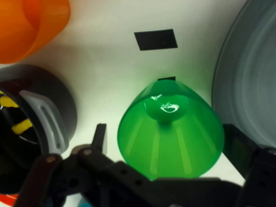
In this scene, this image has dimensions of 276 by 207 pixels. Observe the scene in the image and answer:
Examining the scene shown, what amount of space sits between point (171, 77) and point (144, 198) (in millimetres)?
164

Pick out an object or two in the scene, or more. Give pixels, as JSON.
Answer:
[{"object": "green cup", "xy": [167, 155]}]

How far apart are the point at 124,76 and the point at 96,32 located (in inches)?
2.10

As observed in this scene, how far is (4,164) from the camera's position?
0.707ft

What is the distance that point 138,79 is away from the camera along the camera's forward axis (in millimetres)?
228

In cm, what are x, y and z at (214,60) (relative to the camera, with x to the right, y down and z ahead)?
(7.4, -4.2, 21.3)

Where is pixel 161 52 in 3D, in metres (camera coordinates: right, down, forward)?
(0.023, -0.051, 0.214)

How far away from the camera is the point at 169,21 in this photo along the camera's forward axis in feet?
0.663

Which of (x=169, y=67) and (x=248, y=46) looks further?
(x=169, y=67)

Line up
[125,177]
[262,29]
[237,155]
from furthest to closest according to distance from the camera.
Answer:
[262,29], [237,155], [125,177]

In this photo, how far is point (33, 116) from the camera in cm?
15.7

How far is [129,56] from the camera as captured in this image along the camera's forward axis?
0.718 feet

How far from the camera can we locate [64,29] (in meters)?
0.214

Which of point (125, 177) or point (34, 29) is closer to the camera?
point (125, 177)

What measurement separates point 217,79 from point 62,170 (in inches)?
5.88

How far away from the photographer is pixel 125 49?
216 mm

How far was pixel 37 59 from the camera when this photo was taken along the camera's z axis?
229 millimetres

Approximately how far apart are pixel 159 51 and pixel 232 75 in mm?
72
